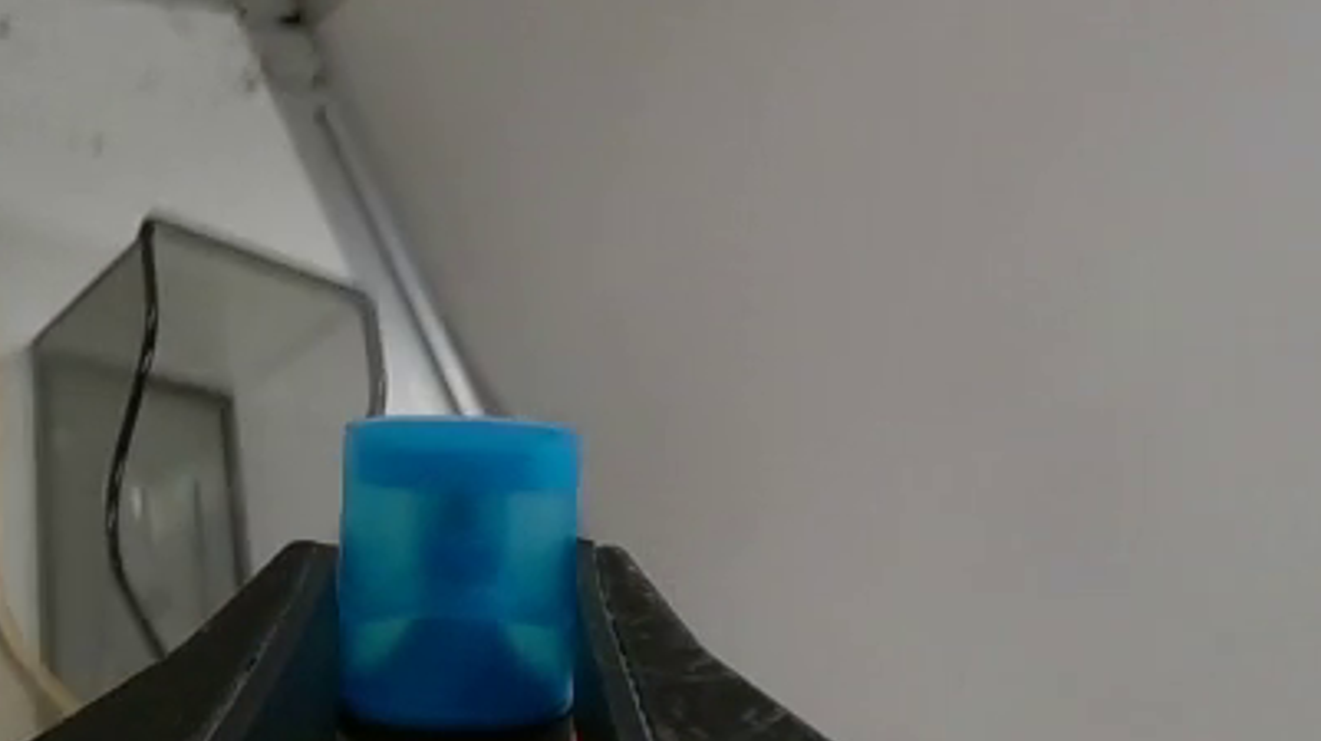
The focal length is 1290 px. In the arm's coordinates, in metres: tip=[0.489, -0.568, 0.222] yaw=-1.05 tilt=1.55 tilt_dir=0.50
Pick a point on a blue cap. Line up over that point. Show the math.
Blue cap: at (456, 587)
Going straight down, the gripper lands at: (455, 567)
Offset right in the picture ~ -0.007 m
Offset up in the picture ~ -0.009 m
Picture right, in the arm's axes = (cos(yaw), sin(yaw)) = (cos(-1.05), sin(-1.05)) = (0.498, -0.867)
Picture up, in the arm's axes = (-sin(yaw), cos(yaw)) = (0.867, 0.498)
Move = offset right * picture right + offset up * picture up = -0.007 * (0.498, -0.867) + (-0.009) * (0.867, 0.498) = (-0.011, 0.002) m
New position = tip + move = (0.489, -0.568) + (-0.011, 0.002) = (0.478, -0.566) m
Length of the move = sqrt((-0.011)**2 + 0.002**2) = 0.011 m
Already lined up (within 0.02 m)? 0.011 < 0.02, so yes
